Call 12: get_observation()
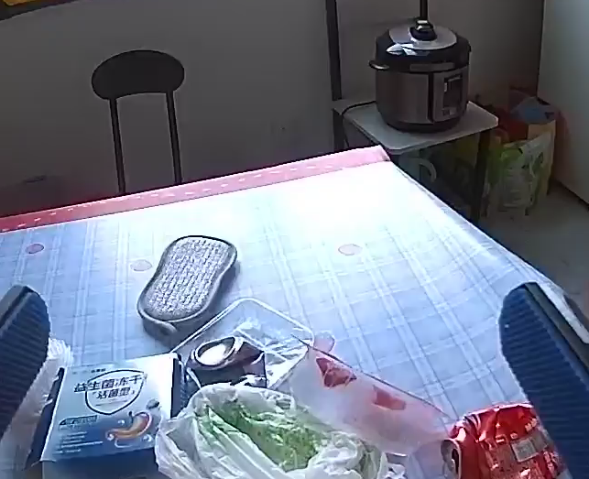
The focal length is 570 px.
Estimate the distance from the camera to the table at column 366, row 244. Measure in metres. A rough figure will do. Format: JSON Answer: {"estimate_m": 0.7}
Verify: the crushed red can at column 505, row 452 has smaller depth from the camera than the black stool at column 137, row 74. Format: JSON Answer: {"estimate": true}
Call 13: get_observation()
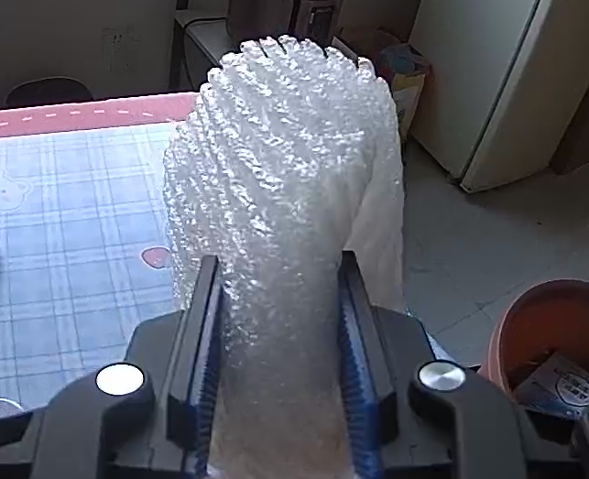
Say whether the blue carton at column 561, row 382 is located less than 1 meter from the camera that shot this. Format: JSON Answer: {"estimate": true}
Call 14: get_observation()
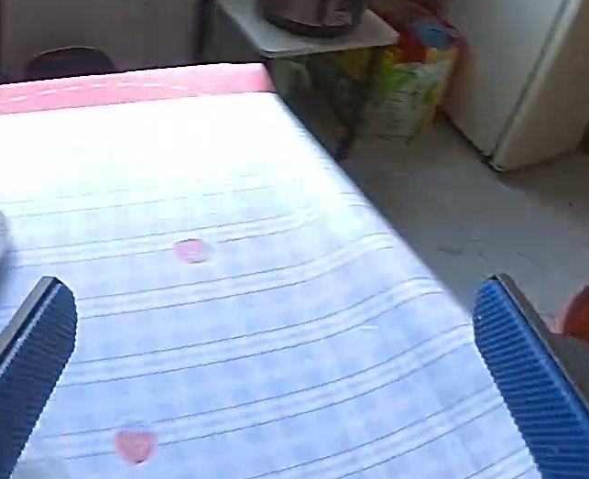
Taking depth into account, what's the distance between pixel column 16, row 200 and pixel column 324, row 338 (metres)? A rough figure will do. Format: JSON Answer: {"estimate_m": 0.3}
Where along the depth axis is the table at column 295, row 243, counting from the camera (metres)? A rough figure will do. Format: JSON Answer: {"estimate_m": 0.4}
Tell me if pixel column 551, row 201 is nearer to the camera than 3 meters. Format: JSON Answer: {"estimate": true}
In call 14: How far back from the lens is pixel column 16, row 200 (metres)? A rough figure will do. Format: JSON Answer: {"estimate_m": 0.4}
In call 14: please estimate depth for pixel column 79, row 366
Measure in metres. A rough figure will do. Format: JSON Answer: {"estimate_m": 0.3}
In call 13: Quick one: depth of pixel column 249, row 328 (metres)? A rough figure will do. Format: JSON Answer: {"estimate_m": 0.1}
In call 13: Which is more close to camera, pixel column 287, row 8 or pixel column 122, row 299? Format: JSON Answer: {"estimate": "pixel column 122, row 299"}
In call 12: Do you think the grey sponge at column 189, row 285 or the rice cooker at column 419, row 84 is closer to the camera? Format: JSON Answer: {"estimate": "grey sponge"}
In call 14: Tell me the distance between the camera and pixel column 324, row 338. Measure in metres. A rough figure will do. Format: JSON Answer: {"estimate_m": 0.4}
